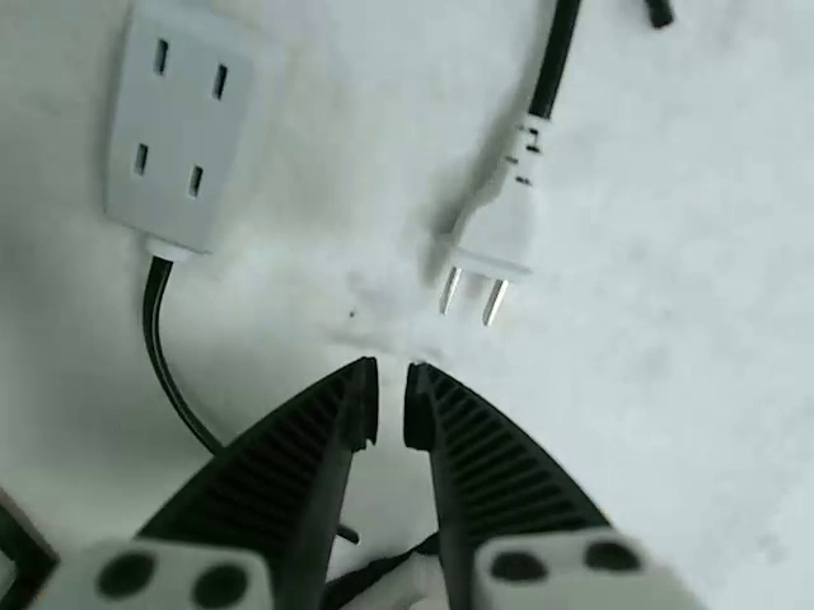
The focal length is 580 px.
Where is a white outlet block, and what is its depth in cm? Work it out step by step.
Position in the image: (179, 121)
Edge pixels: (108, 107), (243, 140)
Size in pixels = sqrt((243 - 108)^2 + (140 - 107)^2) = 139 px
Actual size: about 3.0 cm
Distance from the camera = focal length * actual size / size in pixels = 580 * 3.0 / 139 = 12.5 cm
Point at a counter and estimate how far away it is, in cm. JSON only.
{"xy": [712, 383], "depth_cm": 17.3}
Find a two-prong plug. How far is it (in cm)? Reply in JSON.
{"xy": [495, 243], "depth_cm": 14.8}
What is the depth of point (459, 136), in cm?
14.2
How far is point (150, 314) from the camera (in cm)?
15.9
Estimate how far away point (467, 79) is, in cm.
13.5
